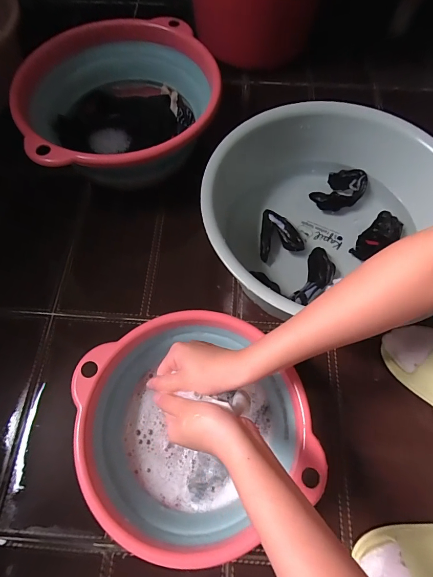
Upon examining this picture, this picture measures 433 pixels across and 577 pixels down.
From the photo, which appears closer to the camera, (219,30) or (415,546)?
(415,546)

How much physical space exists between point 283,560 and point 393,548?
263mm

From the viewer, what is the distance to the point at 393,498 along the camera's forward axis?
49.4 cm

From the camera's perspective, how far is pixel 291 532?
24.3 cm

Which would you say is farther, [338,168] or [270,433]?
[338,168]

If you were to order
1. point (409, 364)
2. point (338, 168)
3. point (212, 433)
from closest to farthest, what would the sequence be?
1. point (212, 433)
2. point (409, 364)
3. point (338, 168)

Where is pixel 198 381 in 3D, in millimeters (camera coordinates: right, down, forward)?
(-19, 95, 344)

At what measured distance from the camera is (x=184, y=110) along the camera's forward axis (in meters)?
0.691

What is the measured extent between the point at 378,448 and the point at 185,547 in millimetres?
344

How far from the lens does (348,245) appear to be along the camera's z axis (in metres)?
0.583

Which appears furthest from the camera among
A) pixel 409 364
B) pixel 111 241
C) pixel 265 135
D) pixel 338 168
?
pixel 111 241

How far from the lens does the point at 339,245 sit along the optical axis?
585 mm

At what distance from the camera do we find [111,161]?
52.1 cm

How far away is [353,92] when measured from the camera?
804 millimetres

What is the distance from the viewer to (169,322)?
0.444 m

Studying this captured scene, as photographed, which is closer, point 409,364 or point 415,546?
point 415,546

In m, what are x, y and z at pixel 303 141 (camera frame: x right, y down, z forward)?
(0.152, -0.257, 0.592)

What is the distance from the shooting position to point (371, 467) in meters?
0.525

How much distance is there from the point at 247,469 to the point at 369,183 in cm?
55.4

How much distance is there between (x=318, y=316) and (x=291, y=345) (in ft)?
0.123

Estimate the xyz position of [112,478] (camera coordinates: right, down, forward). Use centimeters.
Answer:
(-12.3, 22.5, 39.9)

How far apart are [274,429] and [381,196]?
45.8 centimetres

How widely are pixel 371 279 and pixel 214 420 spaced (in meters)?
0.190
